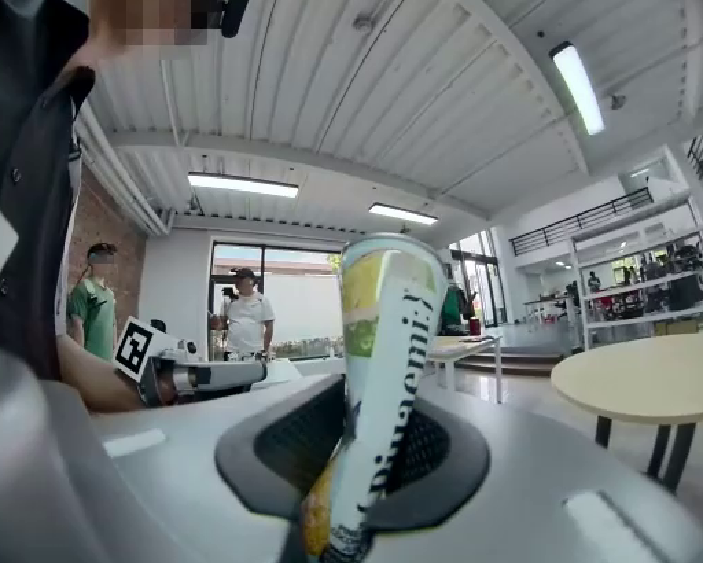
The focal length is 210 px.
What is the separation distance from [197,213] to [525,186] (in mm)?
5329

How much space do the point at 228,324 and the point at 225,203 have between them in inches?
78.75

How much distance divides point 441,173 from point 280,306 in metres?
3.379

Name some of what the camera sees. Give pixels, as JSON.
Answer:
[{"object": "can", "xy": [376, 397]}]

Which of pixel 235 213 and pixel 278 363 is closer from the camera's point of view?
pixel 278 363

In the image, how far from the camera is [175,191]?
2265 millimetres

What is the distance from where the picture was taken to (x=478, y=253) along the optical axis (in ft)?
15.988

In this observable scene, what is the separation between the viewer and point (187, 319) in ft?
9.122

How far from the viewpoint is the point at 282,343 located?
141.47 inches

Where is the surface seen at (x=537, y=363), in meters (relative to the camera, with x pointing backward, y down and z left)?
(-2.286, 1.229, -2.697)

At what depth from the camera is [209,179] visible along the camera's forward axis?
172.6cm

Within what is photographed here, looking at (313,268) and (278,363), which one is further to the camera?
(313,268)

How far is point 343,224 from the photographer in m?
3.827

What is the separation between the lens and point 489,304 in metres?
4.893

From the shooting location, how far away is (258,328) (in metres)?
1.871

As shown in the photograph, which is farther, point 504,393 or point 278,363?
point 504,393

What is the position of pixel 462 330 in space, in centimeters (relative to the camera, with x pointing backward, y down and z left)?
(-463.9, 121.5, -269.5)

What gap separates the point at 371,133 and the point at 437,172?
1.085 meters
